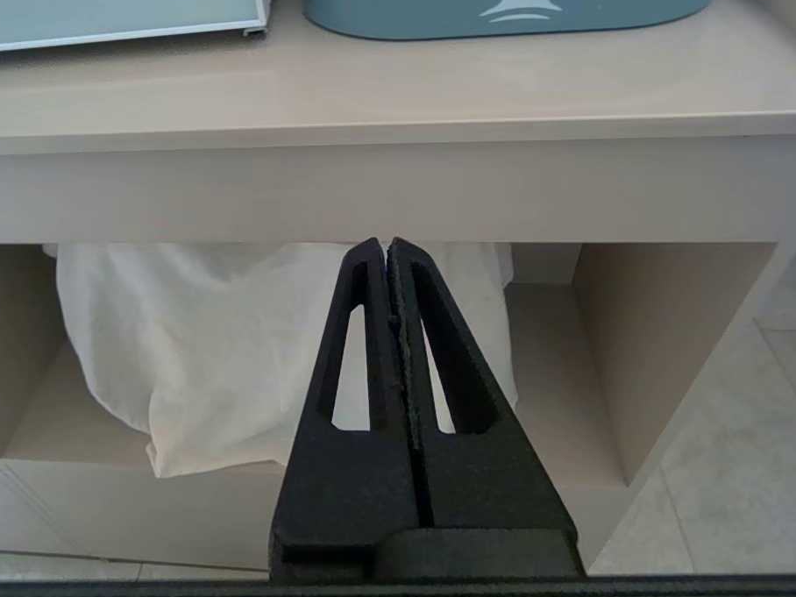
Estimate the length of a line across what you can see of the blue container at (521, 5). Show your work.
True size ≈ 30.1 cm
Edge pixels: (304, 5), (706, 5)
Size in the image = 706 - 304 = 402 px
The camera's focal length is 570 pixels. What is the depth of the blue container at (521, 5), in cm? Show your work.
Distance = focal length · true size / size in the image = 570 · 30.1 / 402 = 42.7 cm
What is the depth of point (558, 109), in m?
0.342
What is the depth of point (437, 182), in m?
0.375
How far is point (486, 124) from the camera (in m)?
0.338
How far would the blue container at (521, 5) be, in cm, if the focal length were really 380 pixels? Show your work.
Distance = focal length · true size / size in the image = 380 · 30.1 / 402 = 28.5 cm
